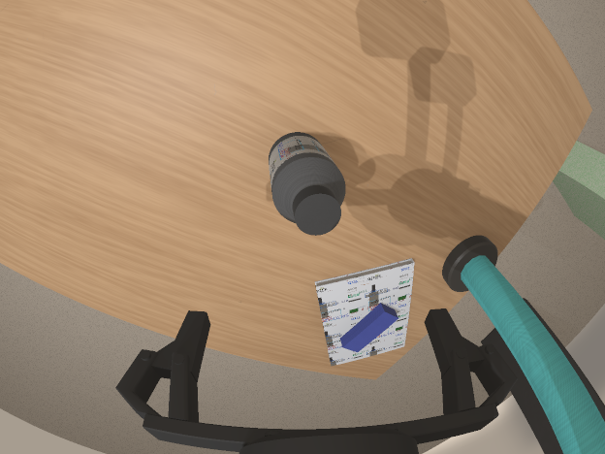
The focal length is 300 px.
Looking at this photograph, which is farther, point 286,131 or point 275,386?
point 275,386

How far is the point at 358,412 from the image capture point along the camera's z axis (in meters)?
2.21

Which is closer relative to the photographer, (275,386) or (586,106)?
(586,106)

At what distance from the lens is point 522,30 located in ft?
0.75

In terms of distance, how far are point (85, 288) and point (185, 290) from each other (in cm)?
14.8

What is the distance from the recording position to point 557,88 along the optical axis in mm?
267

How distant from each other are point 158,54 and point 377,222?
28.3cm

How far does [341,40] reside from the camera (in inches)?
9.02

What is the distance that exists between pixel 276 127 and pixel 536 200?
38.8 cm

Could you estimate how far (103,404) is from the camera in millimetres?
1775

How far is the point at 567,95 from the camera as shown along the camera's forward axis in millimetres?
272

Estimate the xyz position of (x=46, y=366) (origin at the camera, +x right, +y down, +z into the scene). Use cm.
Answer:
(-189.1, 102.3, 148.0)

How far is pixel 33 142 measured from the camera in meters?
0.22

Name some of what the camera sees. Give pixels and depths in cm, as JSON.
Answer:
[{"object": "bottle", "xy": [305, 183], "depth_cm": 19.5}, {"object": "block", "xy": [368, 328], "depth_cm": 39.0}, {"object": "book", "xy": [359, 301], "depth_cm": 38.3}]

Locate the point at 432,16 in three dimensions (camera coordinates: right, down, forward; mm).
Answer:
(125, -201, 221)

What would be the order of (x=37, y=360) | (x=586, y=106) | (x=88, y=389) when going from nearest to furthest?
(x=586, y=106) < (x=37, y=360) < (x=88, y=389)

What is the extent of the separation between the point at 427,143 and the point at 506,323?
22.3 cm

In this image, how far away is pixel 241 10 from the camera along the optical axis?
0.671ft
